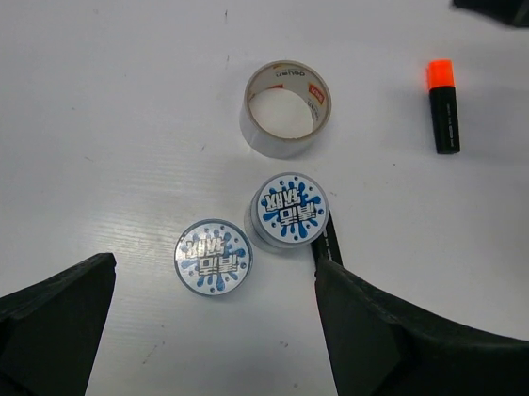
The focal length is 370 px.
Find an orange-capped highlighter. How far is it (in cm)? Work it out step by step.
Position in the image: (440, 73)
Edges: (438, 60), (448, 153)
Size in pixels = √((448 − 438)² + (153 − 60)²) = 94 px
Actual size ≈ 10.5 cm
Distance from the camera = focal length × actual size ÷ size in pixels = 370 × 10.5 ÷ 94 = 41.3 cm
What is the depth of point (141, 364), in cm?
34.6
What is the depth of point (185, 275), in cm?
29.3
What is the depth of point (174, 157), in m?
0.379
